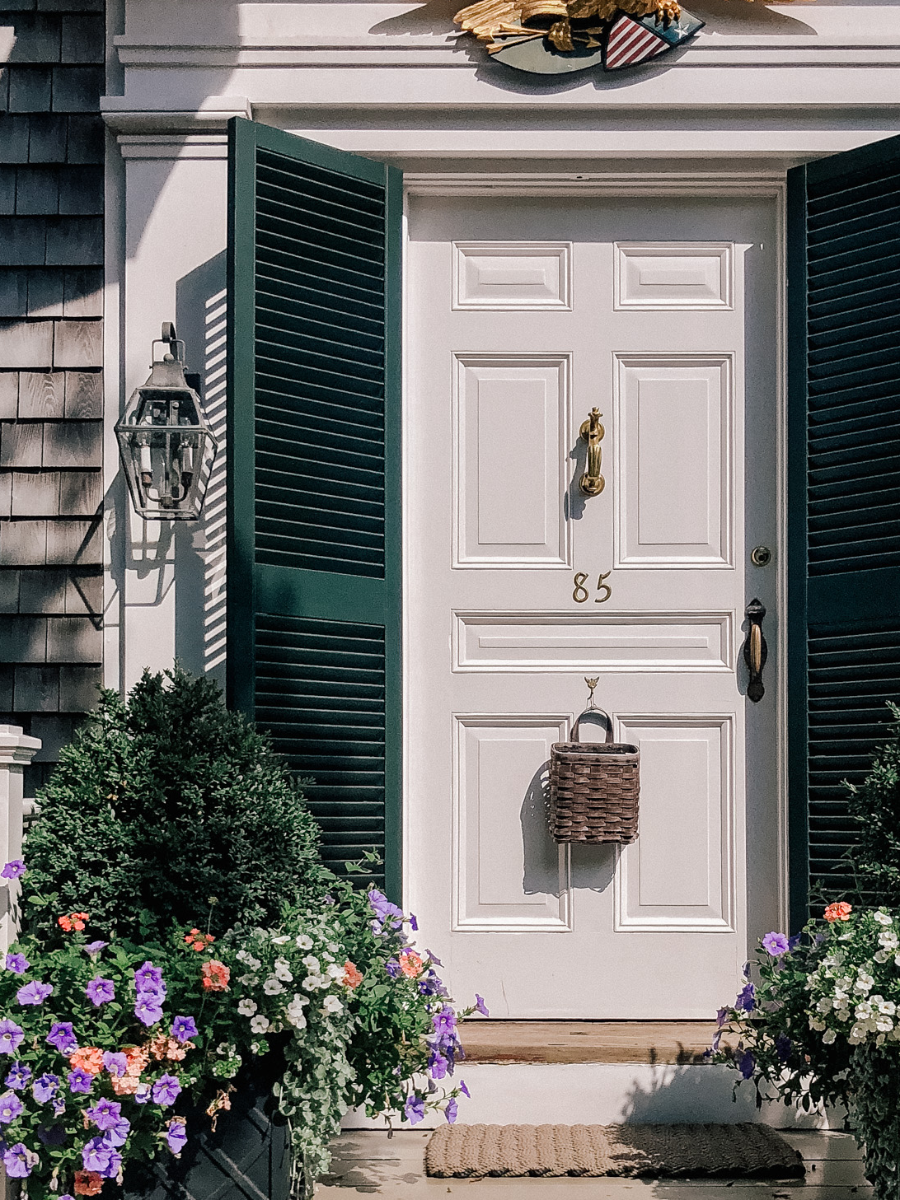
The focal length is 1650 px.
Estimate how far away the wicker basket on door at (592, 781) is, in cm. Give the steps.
Edges: (607, 719), (607, 843)
Physical span ≈ 29.8 cm
Span in the image = 843 - 719 = 124 px
Distance = focal length * physical span / span in the image = 1650 * 29.8 / 124 = 396.5 cm
